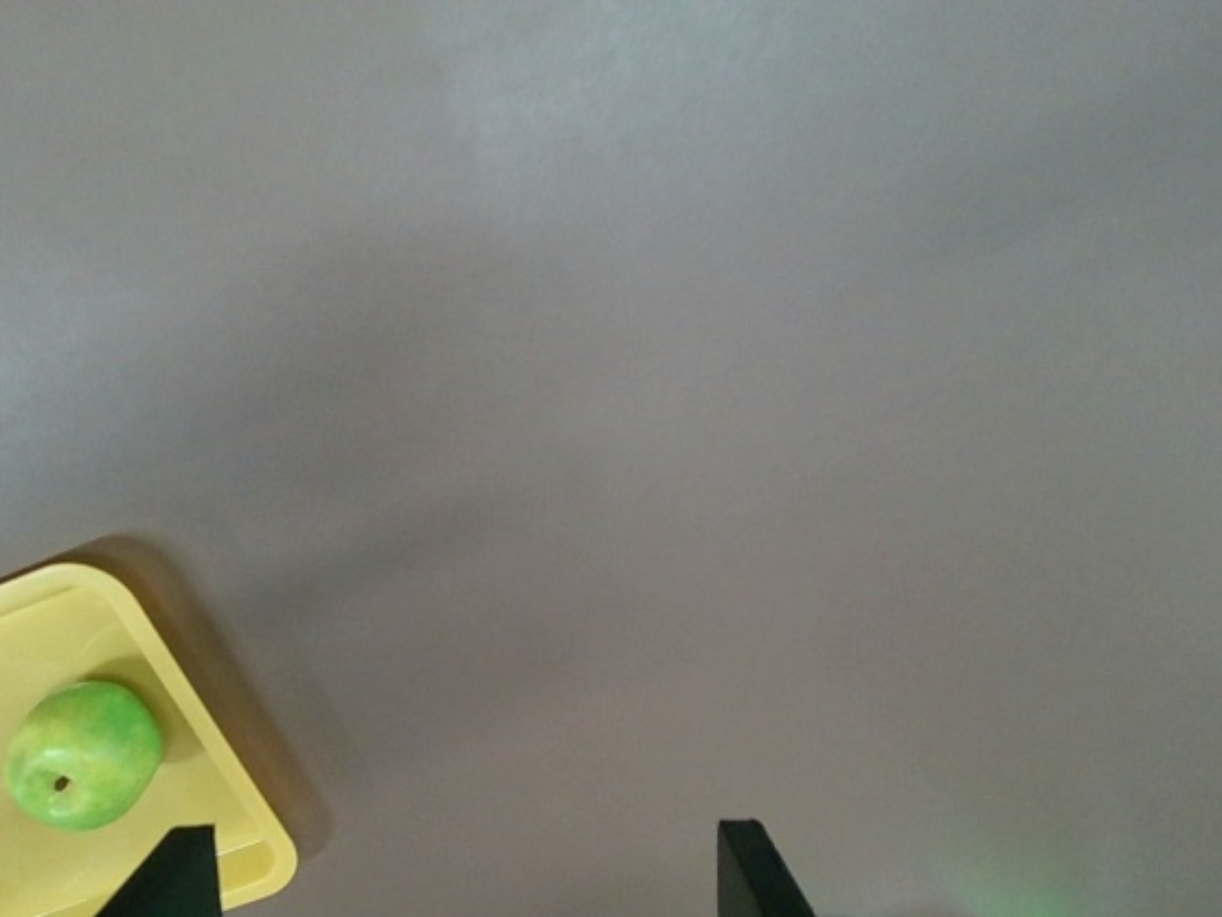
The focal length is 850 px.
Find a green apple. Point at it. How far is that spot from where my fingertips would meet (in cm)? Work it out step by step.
Where the fingertips would meet: at (469, 839), depth ≈ 16.4 cm
Green apple: at (88, 751), depth ≈ 46.8 cm
Forward = object depth − fingertip depth = 46.8 − 16.4 = 30.4 cm
Right of the fingertips ≈ -23.1 cm
Down from the fingertips ≈ 6.3 cm
Straight-line distance = √(forward² + right² + down²) = √(30.4² + (-23.1)² + 6.3²) = 38.7 cm
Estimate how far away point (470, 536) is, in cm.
50.1
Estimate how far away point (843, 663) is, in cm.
54.7
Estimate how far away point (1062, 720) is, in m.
0.573
